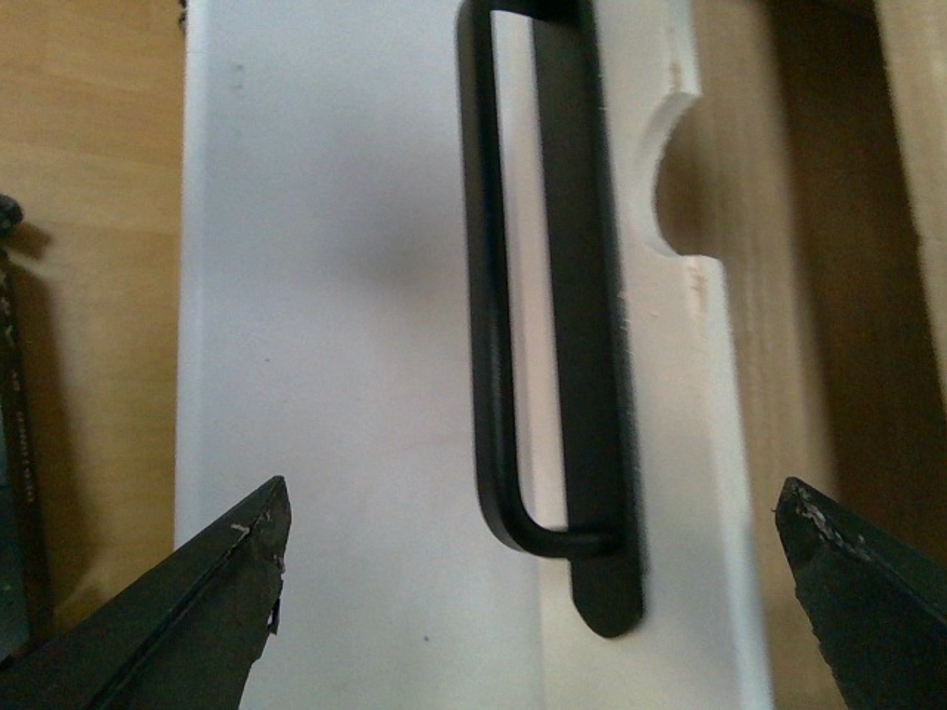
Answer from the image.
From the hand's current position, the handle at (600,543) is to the right.
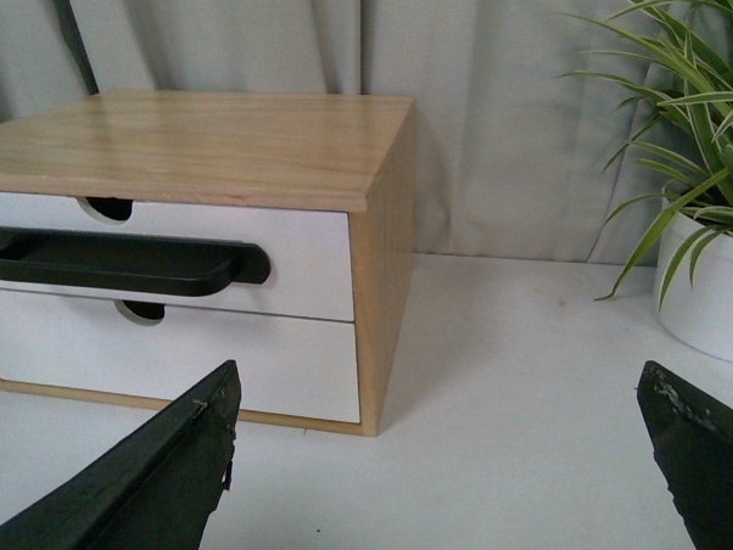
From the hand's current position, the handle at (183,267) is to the left.
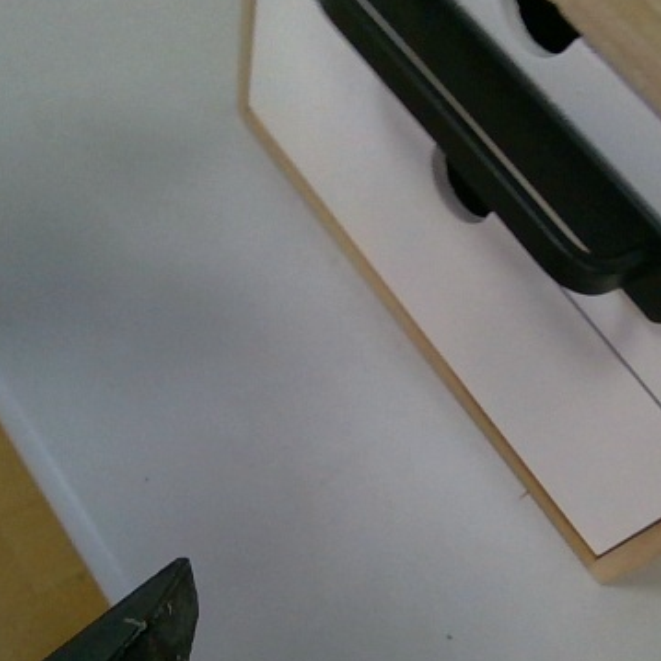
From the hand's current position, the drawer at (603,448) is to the right.
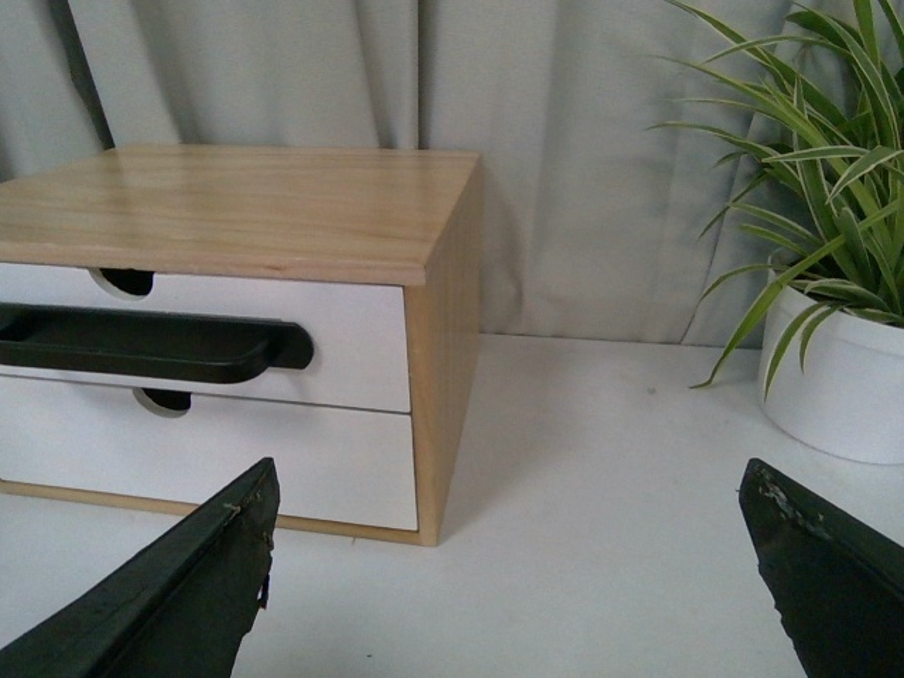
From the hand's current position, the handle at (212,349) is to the left.
